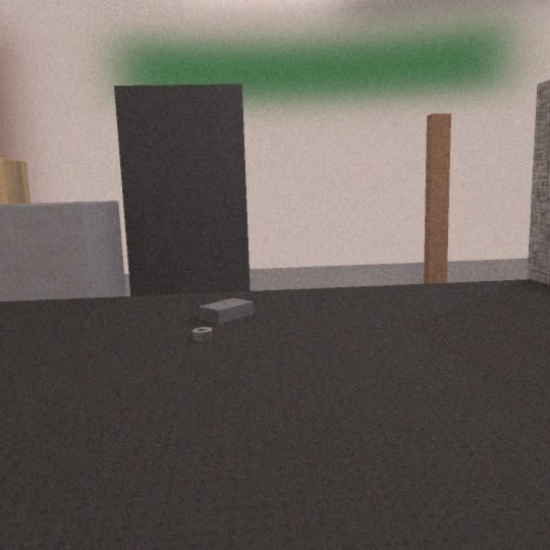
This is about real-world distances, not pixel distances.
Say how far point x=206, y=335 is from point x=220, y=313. 9.6cm
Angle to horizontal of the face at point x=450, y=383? 0 degrees
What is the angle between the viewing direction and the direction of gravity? 81 degrees
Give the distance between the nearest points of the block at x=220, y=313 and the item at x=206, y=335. 6.8cm
